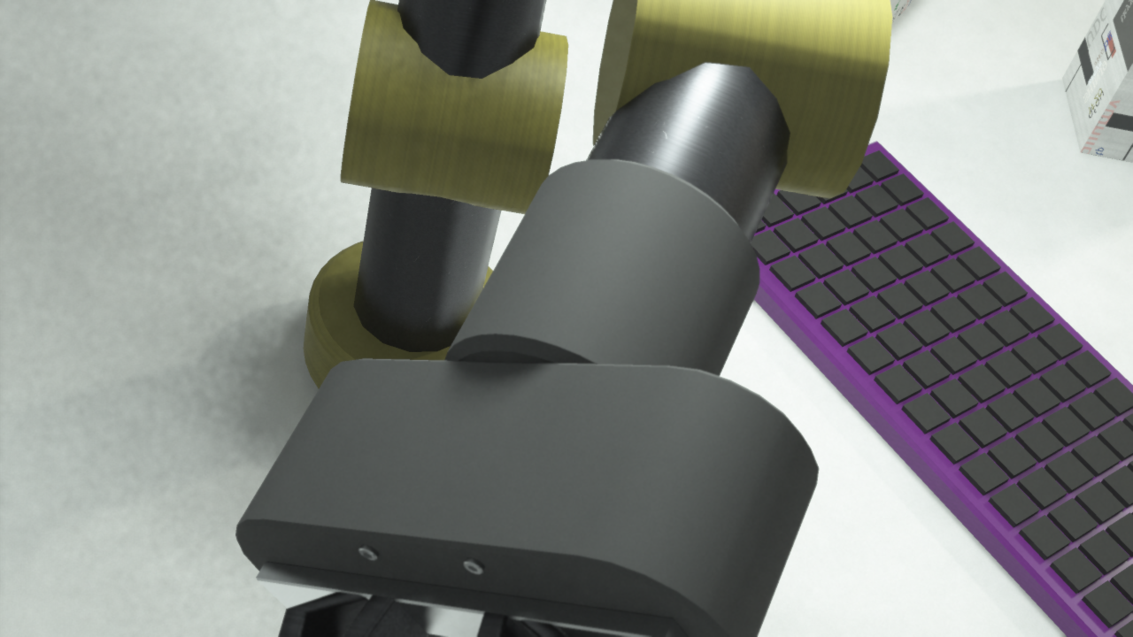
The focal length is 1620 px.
hey which is further back, the surface at [865, 176] or the surface at [585, 587]
A) the surface at [865, 176]
B) the surface at [585, 587]
A

what's the real distance the surface at [372, 603] to the surface at [288, 421]
A) 29.3 cm
B) 13.7 cm
A

What's the range from the camera to the surface at [288, 421]?
A) 116.8 cm
B) 68.3 cm
B

The surface at [350, 348] from the surface at [527, 504], distance?
A) 20.0 cm
B) 31.4 cm
B

The surface at [865, 176] is how far from the surface at [585, 587]?
A) 30.3 cm
B) 51.7 cm
B

depth check: the surface at [527, 504] beyond the surface at [350, 348]?
A) No
B) Yes
A

the surface at [478, 373] further than 76 cm from cam
A) No
B) Yes
A

Estimate the camera's range to the surface at [372, 603].
A) 12.1 cm
B) 6.6 cm
C) 22.0 cm
D) 39.9 cm
D

